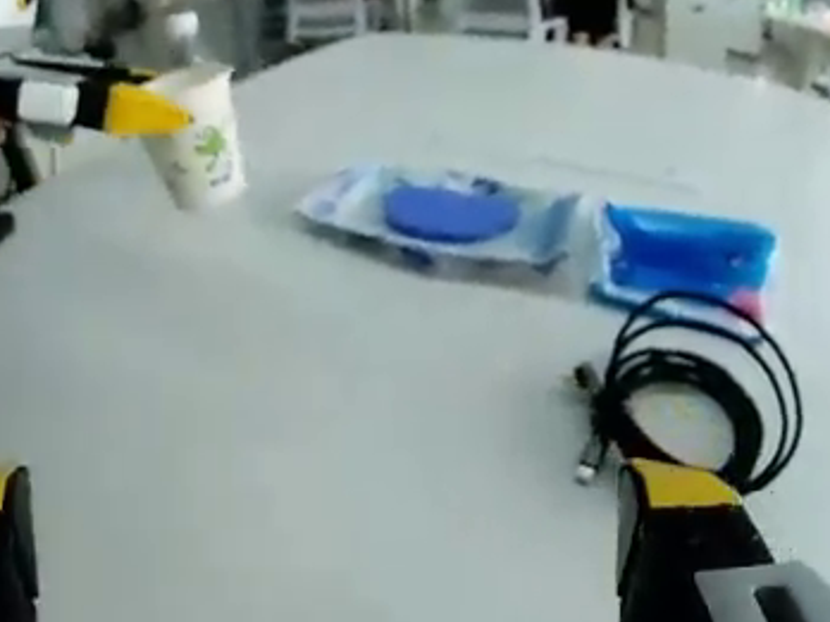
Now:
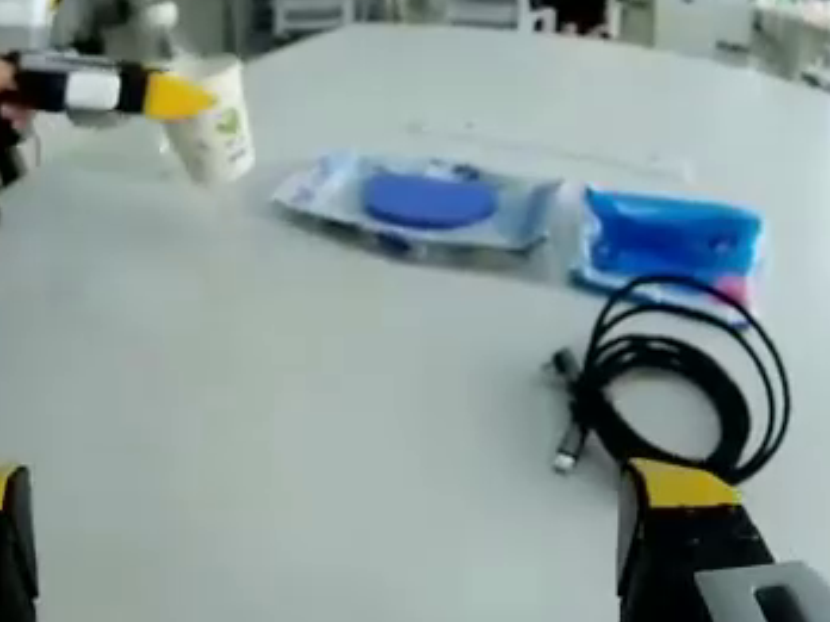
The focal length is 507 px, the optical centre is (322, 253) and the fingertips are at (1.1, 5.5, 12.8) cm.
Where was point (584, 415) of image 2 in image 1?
[604, 427]
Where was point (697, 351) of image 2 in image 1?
[713, 365]
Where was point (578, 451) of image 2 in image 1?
[599, 462]
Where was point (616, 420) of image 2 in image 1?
[636, 432]
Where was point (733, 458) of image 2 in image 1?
[747, 469]
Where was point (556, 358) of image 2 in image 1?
[577, 372]
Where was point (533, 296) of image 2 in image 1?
[553, 311]
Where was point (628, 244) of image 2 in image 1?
[646, 259]
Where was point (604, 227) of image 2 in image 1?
[623, 242]
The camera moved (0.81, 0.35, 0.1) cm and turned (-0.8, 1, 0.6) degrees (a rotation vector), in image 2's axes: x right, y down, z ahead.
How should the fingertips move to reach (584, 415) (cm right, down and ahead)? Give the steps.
Match in image 1: (604, 427)
Lens distortion: too large to triangulate
Depth ~ 19.7 cm
Right of the camera ~ 11.7 cm
Down from the camera ~ 7.3 cm
Offset = (right, down, depth) - fingertips = (11.7, 7.3, 19.7) - (1.1, 5.5, 12.8) = (10.6, 1.8, 6.9) cm
Between the fingers? no
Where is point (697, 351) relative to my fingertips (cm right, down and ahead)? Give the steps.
Match in image 1: (713, 365)
Lens distortion: too large to triangulate
Depth ~ 21.1 cm
Right of the camera ~ 19.9 cm
Down from the camera ~ 5.2 cm
Offset = (right, down, depth) - fingertips = (19.9, 5.2, 21.1) - (1.1, 5.5, 12.8) = (18.8, -0.3, 8.3) cm
Between the fingers? no
